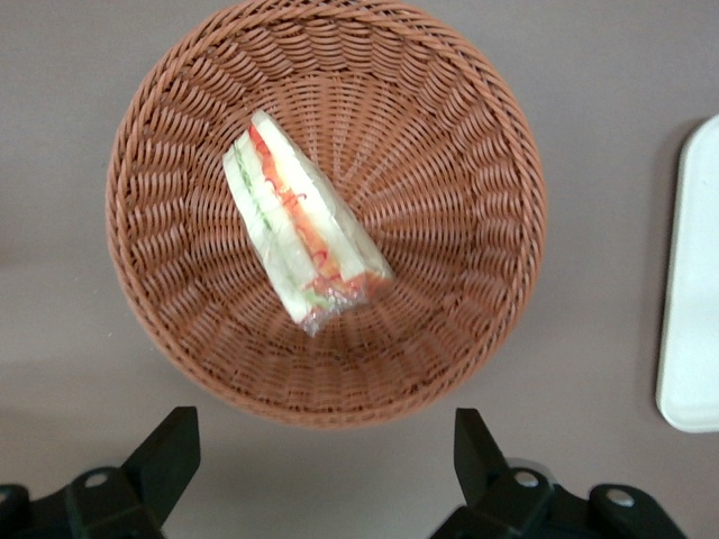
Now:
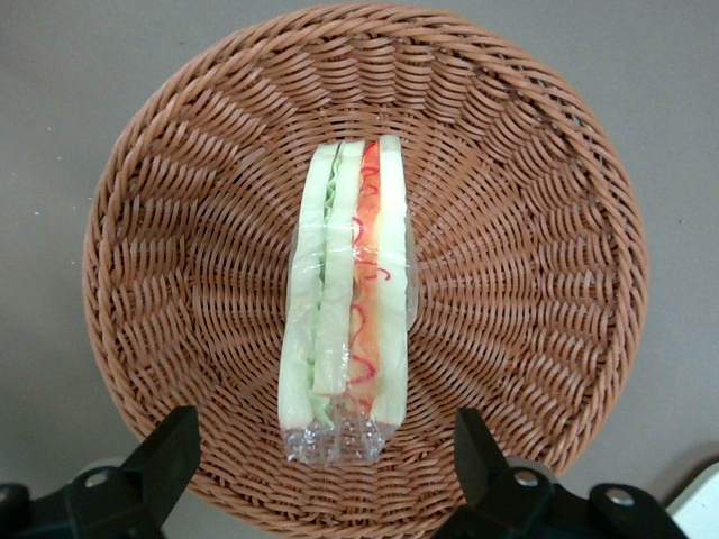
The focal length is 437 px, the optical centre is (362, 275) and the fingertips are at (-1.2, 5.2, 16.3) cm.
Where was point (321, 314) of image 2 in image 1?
[279, 247]
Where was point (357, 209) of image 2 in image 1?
[264, 172]
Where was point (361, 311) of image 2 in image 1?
[301, 228]
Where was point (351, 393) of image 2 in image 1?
[323, 276]
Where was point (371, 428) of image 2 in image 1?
[349, 287]
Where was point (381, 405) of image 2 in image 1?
[344, 270]
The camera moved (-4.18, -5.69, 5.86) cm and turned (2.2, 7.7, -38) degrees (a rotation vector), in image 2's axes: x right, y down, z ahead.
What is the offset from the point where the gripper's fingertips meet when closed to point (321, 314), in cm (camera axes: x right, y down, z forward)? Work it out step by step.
In image 1: (279, 247)
Lens distortion: small
With the camera's turn undone = (279, 247) rotated by (-2.2, -7.7, 38) degrees = (252, 197)
Disparity in y = 197 - 314 = -117 px
Pixels from centre = 197 - 275 = -78 px
Depth = (focal length * move down - pixels from centre * move ahead) / disparity = (437 * (-5.69) - (-78) * 5.86) / (-117) = (-2486.53 - (-457.08)) / (-117) = -2029.45 / (-117) = 17.3 cm
Right of the camera = (x - centre x) * depth / focal length = (321 - 362) * 17.3 / 437 = -1.6 cm
Down from the camera = (y - centre y) * depth / focal length = (314 - 275) * 17.3 / 437 = 1.5 cm
From the fingertips = (right, down, depth) - fingertips = (-1.6, 1.5, 17.3) - (-1.2, 5.2, 16.3) = (-0.4, -3.7, 1.0) cm
Would closing now pinch that exact spot? no
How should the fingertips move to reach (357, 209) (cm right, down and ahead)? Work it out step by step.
In image 1: (264, 172)
Lens distortion: small
With the camera's turn undone = (264, 172) rotated by (-2.2, -7.7, 38) degrees = (288, 128)
Disparity in y = 128 - 209 = -81 px
Pixels from centre = 128 - 275 = -147 px
Depth = (focal length * move down - pixels from centre * move ahead) / disparity = (437 * (-5.69) - (-147) * 5.86) / (-81) = (-2486.53 - (-861.42)) / (-81) = -1625.11 / (-81) = 20.1 cm
Right of the camera = (x - centre x) * depth / focal length = (357 - 362) * 20.1 / 437 = -0.2 cm
Down from the camera = (y - centre y) * depth / focal length = (209 - 275) * 20.1 / 437 = -3.0 cm
From the fingertips = (right, down, depth) - fingertips = (-0.2, -3.0, 20.1) - (-1.2, 5.2, 16.3) = (1.0, -8.2, 3.8) cm
Would closing now pinch that exact spot? no
